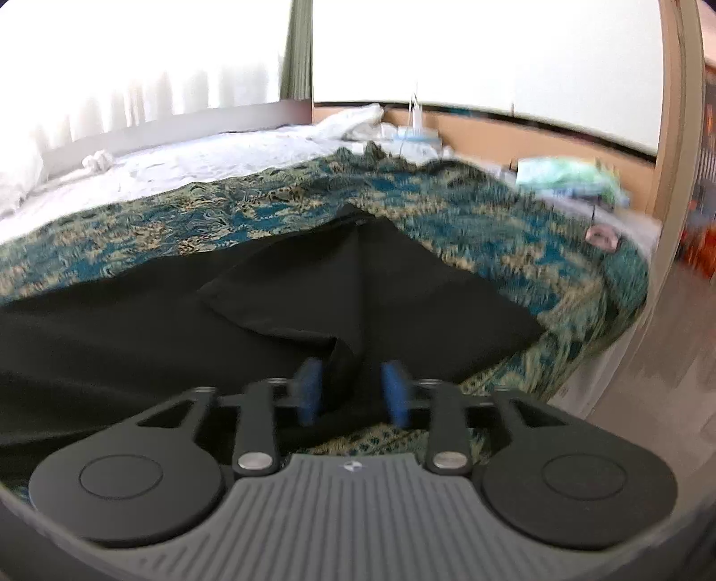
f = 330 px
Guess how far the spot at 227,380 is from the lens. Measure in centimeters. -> Roughly 14.9 cm from the viewpoint.
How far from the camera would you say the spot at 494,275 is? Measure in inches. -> Close to 10.3 in.
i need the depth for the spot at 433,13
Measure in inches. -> Close to 29.8 in.
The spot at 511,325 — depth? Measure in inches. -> Its depth is about 7.9 in.
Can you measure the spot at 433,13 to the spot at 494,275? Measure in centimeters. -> Best guess: 98.7 cm.
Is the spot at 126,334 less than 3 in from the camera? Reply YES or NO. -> NO
